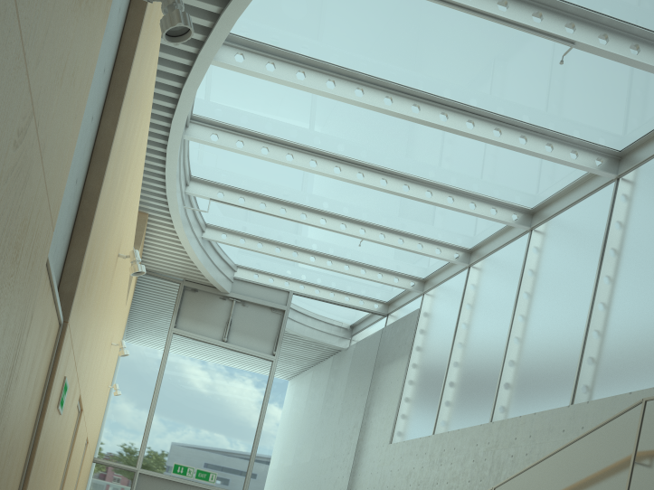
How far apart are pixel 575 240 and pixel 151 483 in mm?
8071

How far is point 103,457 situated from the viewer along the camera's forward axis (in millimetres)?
12938

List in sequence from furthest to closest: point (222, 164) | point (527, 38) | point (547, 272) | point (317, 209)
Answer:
point (317, 209) → point (222, 164) → point (547, 272) → point (527, 38)

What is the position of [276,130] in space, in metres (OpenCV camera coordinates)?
(-0.60, -1.24, 9.71)

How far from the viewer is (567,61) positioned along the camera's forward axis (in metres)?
7.76

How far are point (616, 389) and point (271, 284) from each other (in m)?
8.26

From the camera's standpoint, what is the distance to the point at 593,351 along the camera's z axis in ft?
26.7

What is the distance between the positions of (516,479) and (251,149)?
5.62 metres

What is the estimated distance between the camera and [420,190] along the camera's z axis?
10325 millimetres

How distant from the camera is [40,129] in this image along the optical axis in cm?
168

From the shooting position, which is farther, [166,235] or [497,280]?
[166,235]

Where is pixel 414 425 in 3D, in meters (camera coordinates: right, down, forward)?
(1.41, 2.74, 12.02)

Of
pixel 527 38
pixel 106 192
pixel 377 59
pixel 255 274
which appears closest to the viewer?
pixel 106 192

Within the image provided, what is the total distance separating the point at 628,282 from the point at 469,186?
9.01 feet

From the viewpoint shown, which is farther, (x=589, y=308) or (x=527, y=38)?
(x=589, y=308)

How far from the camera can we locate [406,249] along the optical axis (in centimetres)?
1198

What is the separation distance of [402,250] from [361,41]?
5187 mm

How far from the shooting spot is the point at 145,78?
4485 millimetres

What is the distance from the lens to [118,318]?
9.14 metres

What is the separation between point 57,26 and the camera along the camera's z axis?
1663 mm

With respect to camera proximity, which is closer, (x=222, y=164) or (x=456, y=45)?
(x=456, y=45)

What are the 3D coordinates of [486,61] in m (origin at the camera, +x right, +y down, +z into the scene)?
(1.41, -1.55, 7.92)

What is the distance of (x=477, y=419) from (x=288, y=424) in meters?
4.94
